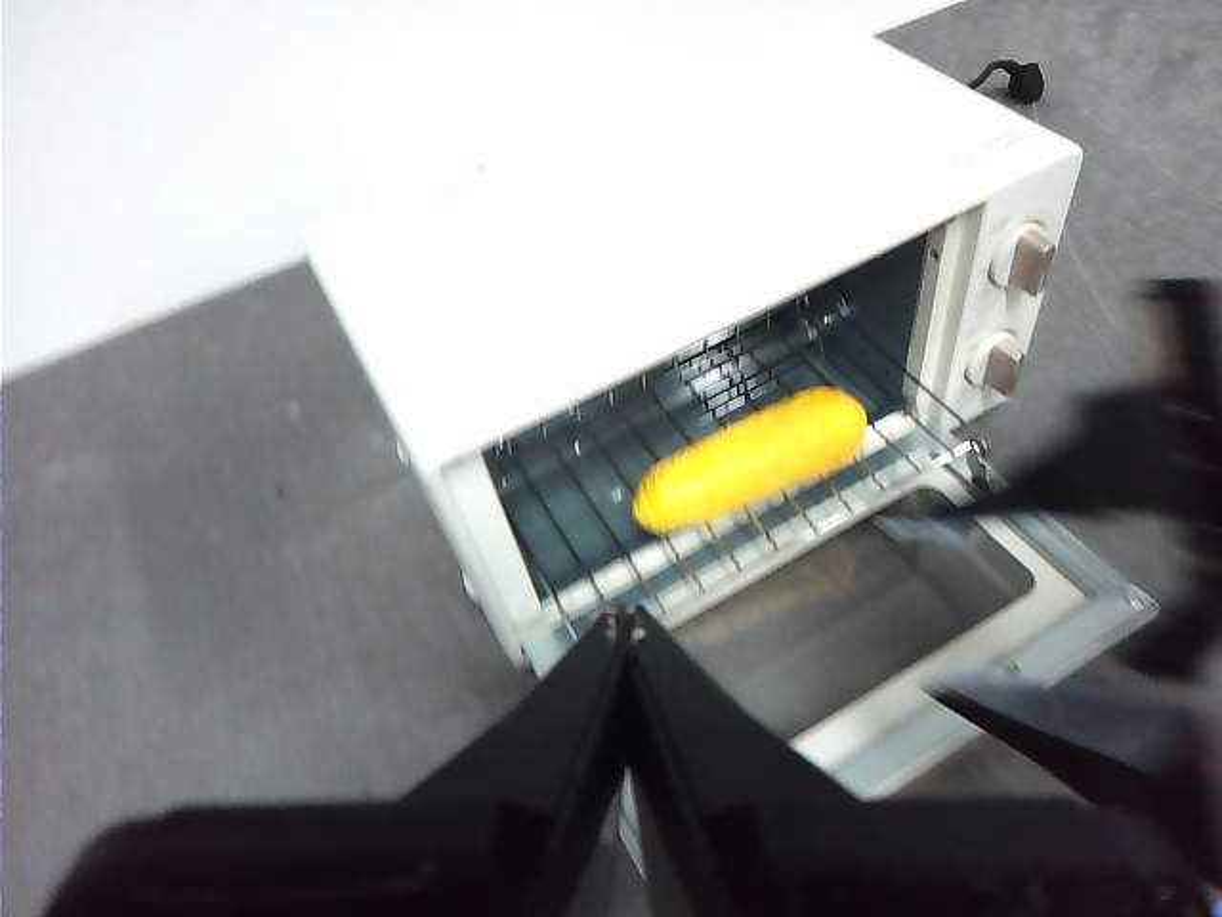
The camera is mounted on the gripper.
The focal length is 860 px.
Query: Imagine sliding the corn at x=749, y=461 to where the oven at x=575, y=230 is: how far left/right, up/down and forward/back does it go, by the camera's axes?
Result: Left: 8.9 cm, up: 11.6 cm, back: 1.2 cm
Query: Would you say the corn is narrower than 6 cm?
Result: Yes
